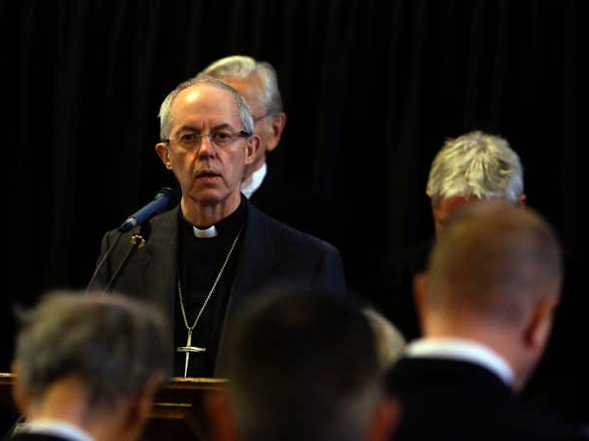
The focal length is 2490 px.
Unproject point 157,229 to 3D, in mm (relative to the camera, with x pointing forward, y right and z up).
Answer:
(9475, -519, -36)

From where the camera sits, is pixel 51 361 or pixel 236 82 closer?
pixel 51 361

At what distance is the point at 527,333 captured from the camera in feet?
15.4

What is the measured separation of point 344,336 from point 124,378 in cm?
56

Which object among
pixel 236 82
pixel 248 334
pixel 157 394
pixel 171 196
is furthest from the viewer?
pixel 236 82

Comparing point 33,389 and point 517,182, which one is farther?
point 517,182

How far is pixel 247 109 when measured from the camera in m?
9.52

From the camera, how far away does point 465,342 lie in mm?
4587

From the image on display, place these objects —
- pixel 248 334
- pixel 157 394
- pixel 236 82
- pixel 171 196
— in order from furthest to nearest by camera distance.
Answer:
pixel 236 82 → pixel 171 196 → pixel 157 394 → pixel 248 334

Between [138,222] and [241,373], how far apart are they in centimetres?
418

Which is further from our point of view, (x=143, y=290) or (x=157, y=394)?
(x=143, y=290)

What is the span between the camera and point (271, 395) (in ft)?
13.1

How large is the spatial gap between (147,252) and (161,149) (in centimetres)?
57

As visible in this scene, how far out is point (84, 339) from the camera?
4.48m

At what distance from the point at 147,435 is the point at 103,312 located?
2477 millimetres

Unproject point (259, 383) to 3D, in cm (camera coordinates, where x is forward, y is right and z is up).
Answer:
(403, -6, -26)

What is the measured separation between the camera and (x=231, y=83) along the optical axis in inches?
443

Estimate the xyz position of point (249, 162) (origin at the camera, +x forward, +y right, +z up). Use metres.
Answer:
(9.90, -0.18, 0.23)

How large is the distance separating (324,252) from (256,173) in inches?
95.0

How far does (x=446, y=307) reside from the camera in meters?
4.69

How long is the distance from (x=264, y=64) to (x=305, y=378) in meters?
7.42

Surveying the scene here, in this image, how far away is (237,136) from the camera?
9281 millimetres

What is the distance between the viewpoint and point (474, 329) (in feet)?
15.2
